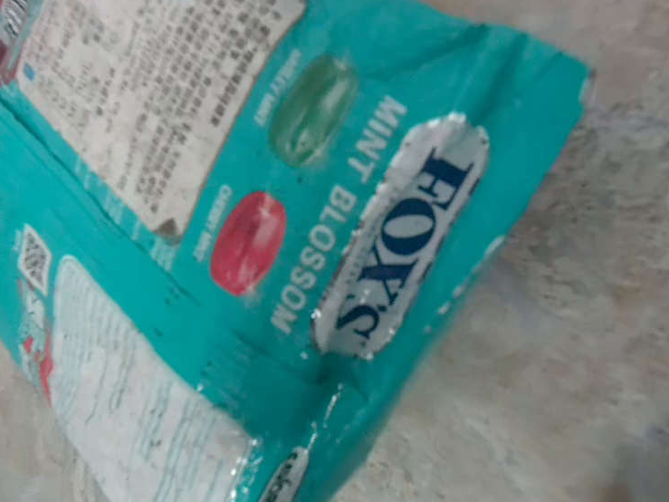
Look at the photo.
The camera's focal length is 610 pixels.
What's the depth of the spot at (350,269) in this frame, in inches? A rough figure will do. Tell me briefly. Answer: Looks like 4 inches.
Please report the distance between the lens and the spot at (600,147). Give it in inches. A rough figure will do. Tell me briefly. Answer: Maybe 4 inches.
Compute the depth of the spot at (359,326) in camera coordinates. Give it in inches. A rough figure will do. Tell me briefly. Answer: The camera is 4 inches from the spot at (359,326).
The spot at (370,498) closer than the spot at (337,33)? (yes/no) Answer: No
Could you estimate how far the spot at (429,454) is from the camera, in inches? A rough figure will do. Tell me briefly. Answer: Roughly 5 inches from the viewpoint.
